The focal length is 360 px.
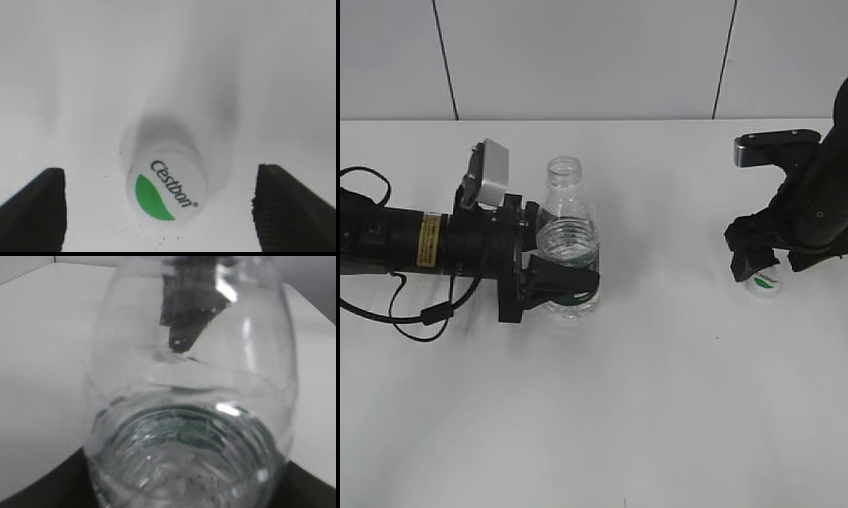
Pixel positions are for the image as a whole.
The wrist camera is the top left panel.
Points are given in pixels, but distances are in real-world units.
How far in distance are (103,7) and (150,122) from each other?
45 millimetres

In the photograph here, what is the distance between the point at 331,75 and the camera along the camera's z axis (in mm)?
127

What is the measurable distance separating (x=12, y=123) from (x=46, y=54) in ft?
0.101

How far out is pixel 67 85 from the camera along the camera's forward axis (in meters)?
0.136

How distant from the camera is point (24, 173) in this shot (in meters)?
0.146

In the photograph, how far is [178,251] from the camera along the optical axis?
0.148 m

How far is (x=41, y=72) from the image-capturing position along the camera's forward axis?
13.6 cm

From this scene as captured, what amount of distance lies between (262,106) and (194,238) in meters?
0.058

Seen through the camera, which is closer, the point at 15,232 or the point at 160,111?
the point at 15,232

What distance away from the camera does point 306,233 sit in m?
0.085

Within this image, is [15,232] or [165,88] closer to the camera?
[15,232]

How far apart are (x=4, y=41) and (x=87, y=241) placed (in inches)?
3.34

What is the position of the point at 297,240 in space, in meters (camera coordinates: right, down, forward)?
(0.031, 0.028, 0.090)

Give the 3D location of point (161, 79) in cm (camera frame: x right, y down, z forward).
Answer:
(-0.2, -1.7, 13.2)

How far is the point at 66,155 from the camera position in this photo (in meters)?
0.143

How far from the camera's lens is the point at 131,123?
0.137 m

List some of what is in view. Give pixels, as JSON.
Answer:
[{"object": "cap", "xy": [166, 184]}]
